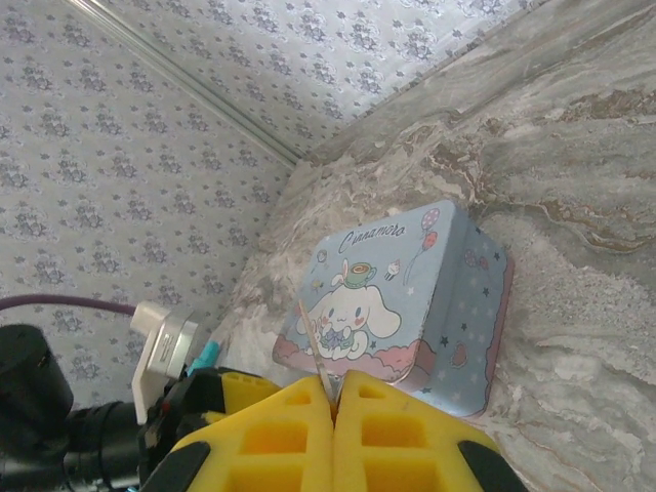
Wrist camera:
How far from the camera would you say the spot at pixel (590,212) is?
26.9 centimetres.

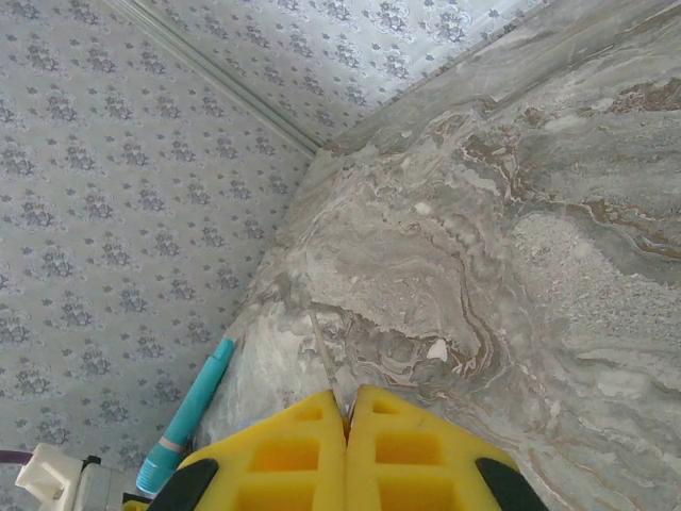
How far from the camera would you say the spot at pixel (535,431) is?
23.8 centimetres.

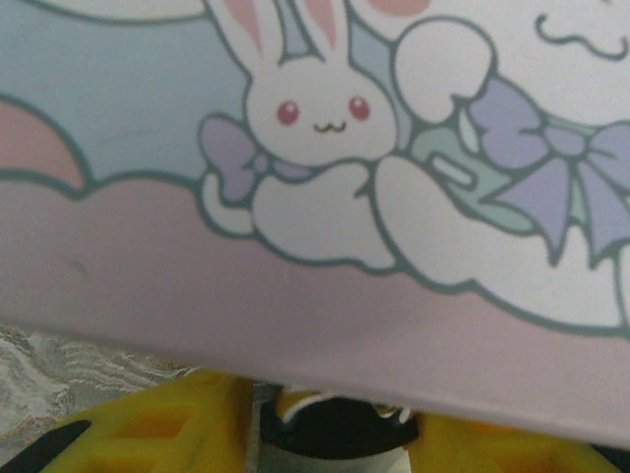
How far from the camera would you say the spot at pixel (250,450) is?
9.3 centimetres.

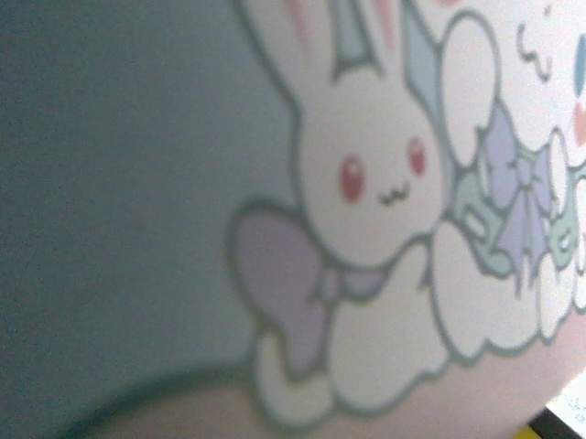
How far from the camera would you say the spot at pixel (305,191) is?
2.7 centimetres.

